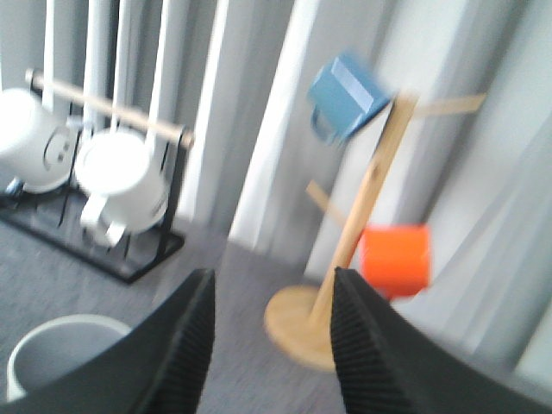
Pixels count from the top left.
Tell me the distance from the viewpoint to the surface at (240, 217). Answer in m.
0.679

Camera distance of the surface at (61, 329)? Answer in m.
0.307

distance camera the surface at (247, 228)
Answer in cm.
67.5

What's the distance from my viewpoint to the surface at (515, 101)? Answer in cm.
49.5

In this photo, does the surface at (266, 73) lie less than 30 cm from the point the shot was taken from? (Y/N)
N

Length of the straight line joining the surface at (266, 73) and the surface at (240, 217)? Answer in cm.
22.5

